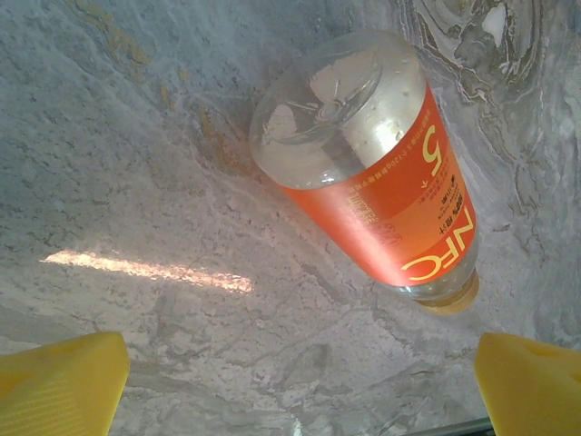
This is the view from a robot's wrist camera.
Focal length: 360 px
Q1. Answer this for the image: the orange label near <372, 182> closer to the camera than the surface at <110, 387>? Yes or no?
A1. no

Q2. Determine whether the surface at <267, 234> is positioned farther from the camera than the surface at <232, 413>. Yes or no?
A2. no

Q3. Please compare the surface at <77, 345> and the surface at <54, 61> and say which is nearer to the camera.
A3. the surface at <77, 345>

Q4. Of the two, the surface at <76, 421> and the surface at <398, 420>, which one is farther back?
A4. the surface at <398, 420>

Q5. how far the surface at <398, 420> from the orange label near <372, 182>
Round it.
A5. 0.26 m

